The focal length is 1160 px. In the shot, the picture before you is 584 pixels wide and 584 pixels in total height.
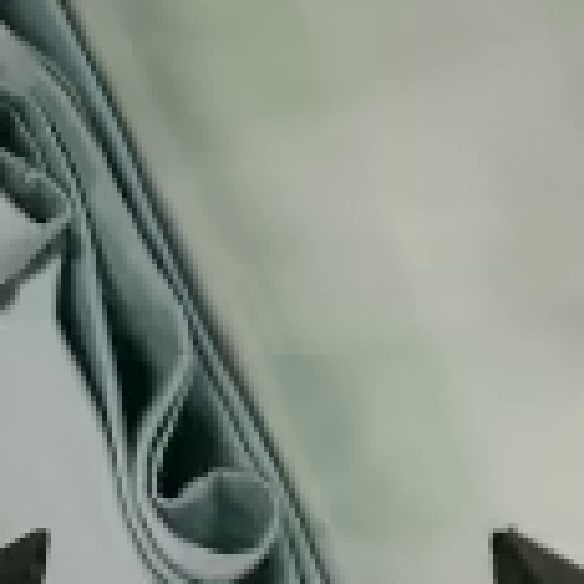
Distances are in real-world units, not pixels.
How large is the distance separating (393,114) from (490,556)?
3.47 inches

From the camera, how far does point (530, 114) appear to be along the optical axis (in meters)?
0.182

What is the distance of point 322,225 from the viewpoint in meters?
0.216

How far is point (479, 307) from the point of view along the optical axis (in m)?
0.203

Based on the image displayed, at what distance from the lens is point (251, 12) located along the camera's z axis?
0.207 m

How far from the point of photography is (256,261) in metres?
0.231

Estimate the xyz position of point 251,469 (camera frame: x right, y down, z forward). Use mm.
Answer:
(-9, 39, 251)

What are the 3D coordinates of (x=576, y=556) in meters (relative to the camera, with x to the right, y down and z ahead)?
(0.052, 0.048, 0.212)

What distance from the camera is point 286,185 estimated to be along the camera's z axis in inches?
8.60

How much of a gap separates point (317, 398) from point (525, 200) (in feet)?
0.221

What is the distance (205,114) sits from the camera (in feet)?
0.733

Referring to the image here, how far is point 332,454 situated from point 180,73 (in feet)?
0.271

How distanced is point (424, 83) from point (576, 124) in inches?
1.05

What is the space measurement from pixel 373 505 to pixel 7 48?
4.72 inches

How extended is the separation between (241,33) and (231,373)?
7.4 centimetres

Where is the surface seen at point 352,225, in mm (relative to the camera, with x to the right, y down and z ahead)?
(11, -12, 213)

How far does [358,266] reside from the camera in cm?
21.5

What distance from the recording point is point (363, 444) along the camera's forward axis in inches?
9.18
